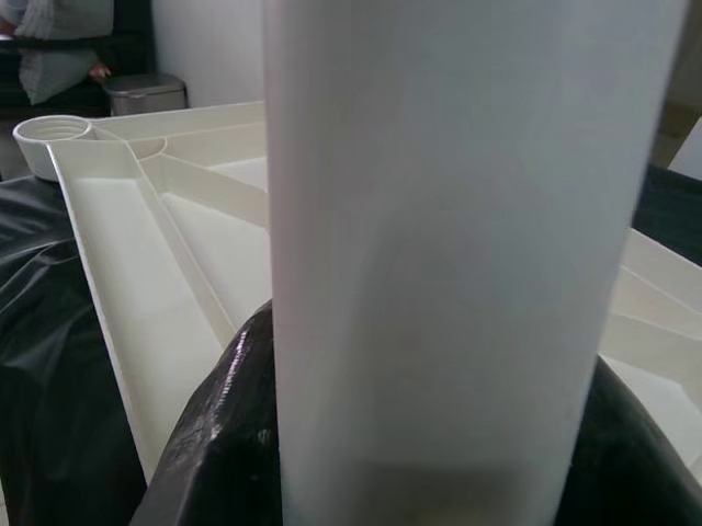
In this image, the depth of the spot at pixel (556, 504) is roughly 61 mm.
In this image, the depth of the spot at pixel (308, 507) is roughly 58 mm.
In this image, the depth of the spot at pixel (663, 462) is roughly 56 mm.
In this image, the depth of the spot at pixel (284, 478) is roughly 60 mm.
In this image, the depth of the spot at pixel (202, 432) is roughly 57 mm.
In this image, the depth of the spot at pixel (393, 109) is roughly 53 mm.
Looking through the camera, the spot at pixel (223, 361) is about 68 mm away.
